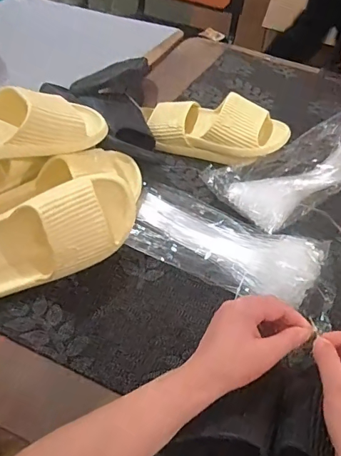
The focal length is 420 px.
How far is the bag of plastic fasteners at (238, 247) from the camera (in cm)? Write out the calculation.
Edges: (136, 217), (316, 282)
True size ≈ 26.6 cm
Apparent size = √((316 − 136)² + (282 − 217)²) = 191 px
Depth = focal length × true size / apparent size = 420 × 26.6 / 191 = 58.5 cm
